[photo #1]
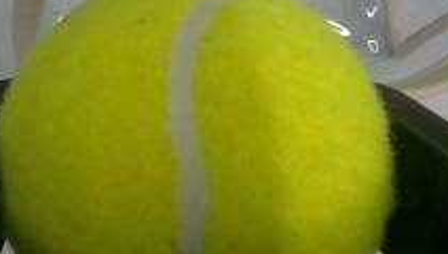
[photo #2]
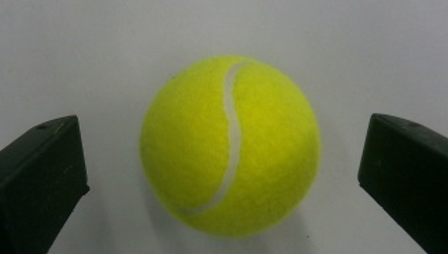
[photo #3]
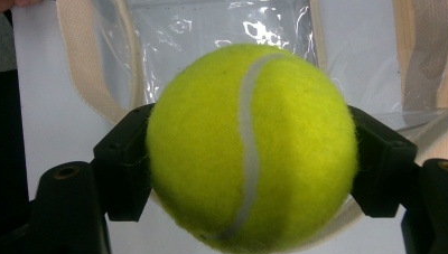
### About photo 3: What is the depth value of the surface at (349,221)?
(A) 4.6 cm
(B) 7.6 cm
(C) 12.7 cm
C

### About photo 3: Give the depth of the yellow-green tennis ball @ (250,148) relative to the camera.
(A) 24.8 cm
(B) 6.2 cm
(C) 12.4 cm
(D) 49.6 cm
B

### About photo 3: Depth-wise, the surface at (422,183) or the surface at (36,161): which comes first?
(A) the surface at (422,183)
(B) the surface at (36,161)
A

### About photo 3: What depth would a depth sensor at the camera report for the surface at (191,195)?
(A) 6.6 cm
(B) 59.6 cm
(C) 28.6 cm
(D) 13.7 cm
A

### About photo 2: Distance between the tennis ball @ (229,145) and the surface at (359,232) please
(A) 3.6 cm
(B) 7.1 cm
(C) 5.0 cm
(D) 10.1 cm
D

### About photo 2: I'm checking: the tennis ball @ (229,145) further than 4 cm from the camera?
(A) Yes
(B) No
A

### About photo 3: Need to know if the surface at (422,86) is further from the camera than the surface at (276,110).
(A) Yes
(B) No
A

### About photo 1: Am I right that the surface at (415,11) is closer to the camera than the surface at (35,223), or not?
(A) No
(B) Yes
A

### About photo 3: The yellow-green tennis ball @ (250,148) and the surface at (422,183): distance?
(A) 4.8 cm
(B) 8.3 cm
A

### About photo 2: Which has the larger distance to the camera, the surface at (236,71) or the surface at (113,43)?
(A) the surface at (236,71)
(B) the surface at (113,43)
B

